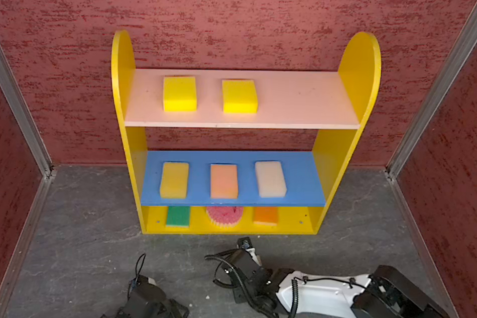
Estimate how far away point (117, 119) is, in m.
0.748
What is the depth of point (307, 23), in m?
0.891
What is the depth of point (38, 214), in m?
1.131
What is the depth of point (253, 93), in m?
0.786
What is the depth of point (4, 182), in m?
1.020
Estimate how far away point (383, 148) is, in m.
1.218
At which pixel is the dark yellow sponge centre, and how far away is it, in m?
(174, 182), 0.980 m
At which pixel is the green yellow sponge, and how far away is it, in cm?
(177, 216), 107.1 cm
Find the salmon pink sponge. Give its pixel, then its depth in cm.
(224, 177), 98.3 cm
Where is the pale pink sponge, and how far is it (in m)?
(271, 178), 0.991 m
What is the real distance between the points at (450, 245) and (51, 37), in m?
1.204
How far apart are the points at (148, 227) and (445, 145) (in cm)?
87.7
